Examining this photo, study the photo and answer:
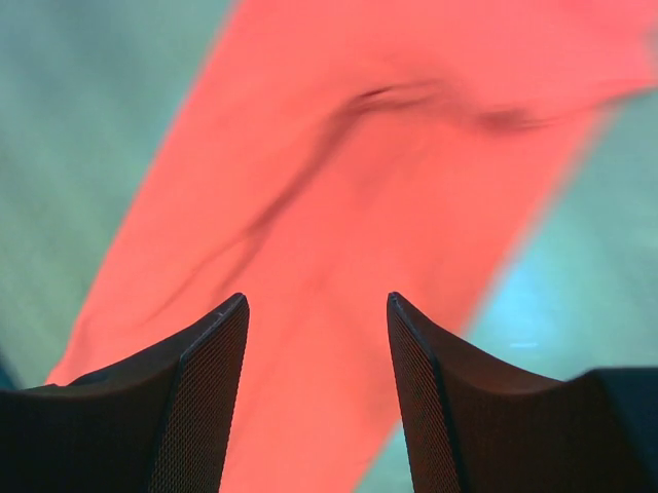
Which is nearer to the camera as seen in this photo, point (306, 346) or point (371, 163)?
point (371, 163)

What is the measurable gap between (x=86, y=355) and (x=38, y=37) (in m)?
0.246

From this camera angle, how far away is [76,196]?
307 millimetres

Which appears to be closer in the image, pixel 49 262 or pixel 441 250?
pixel 441 250

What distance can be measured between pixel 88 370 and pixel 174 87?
23.7 centimetres

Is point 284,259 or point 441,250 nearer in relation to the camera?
point 441,250

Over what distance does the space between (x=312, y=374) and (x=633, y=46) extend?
28.2 centimetres

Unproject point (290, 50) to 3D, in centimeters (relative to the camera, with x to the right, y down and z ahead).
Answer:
(-2.6, -12.5, 25.3)

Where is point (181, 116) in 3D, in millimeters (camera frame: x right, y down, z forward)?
(-105, -92, 280)

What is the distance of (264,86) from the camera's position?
0.262m

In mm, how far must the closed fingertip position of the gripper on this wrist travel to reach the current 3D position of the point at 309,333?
144

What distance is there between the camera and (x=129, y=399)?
0.211 ft

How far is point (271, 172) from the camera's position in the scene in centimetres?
27.2

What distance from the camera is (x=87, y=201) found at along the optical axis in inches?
12.03

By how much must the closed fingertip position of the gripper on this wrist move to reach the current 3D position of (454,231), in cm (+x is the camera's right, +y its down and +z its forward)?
(8.4, -3.0, 10.7)

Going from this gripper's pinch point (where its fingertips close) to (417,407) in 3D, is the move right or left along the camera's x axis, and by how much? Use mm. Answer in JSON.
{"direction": "right", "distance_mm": 27}

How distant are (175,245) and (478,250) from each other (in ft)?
0.697

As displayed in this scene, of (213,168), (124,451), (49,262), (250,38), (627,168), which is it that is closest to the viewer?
(124,451)

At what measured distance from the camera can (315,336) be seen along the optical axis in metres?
0.287

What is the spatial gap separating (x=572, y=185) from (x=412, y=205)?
9.5 centimetres

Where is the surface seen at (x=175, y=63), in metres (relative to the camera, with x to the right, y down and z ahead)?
(-0.108, -0.128, 0.275)

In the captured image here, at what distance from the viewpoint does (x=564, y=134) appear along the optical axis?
0.236 meters

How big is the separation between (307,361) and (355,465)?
88mm

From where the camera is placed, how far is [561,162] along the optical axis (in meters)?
0.239

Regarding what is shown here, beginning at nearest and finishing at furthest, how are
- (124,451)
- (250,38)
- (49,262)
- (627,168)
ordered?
(124,451) < (627,168) < (250,38) < (49,262)

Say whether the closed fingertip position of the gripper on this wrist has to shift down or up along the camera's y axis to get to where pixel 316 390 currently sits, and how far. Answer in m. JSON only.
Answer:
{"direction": "down", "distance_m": 0.084}

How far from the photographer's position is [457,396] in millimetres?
67
